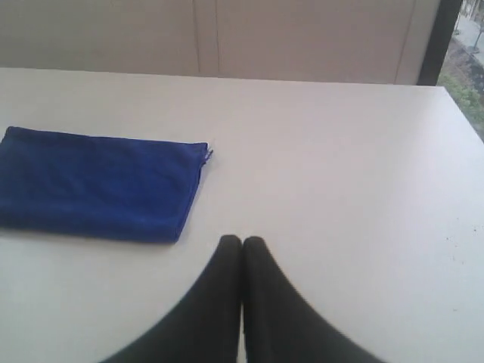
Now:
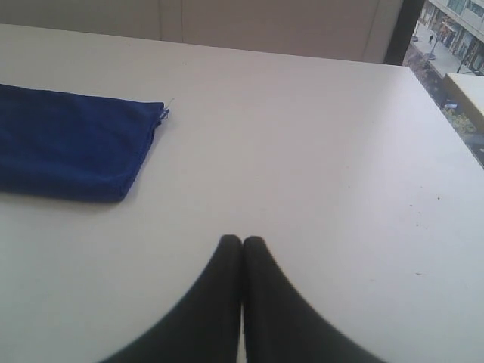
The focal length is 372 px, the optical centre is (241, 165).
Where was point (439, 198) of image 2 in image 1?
[475, 231]
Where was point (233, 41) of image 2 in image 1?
[267, 68]
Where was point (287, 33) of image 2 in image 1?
[320, 57]
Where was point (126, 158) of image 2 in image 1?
[178, 200]
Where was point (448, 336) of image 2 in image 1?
out of view
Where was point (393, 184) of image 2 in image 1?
[429, 218]
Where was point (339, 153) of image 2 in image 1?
[375, 187]
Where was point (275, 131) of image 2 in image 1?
[312, 166]
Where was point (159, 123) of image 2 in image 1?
[205, 163]
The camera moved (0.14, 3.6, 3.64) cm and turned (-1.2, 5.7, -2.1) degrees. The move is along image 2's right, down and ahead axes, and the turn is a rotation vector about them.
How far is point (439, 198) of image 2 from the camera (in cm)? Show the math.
Same point in image 1: (475, 231)
Lens distortion: small
With the camera's turn undone = (475, 231) rotated by (1.2, -5.7, 2.1) degrees = (423, 227)
Parallax in y = 227 - 198 = 29 px
Pixels from centre = 227 - 165 = 62 px
Depth = (focal length * move down - pixels from centre * move ahead) / parallax = (372 * 3.6 - 62 * 3.64) / 29 = (1339.2 - 225.68) / 29 = 1113.52 / 29 = 38.4 cm
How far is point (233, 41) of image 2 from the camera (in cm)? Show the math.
Same point in image 1: (267, 68)
Lens distortion: small
With the camera's turn undone = (267, 68) rotated by (1.2, -5.7, 2.1) degrees = (234, 60)
Parallax in y = 60 - 41 = 19 px
Pixels from centre = 60 - 165 = -105 px
Depth = (focal length * move down - pixels from centre * move ahead) / parallax = (372 * 3.6 - (-105) * 3.64) / 19 = (1339.2 - (-382.2)) / 19 = 1721.4 / 19 = 90.6 cm
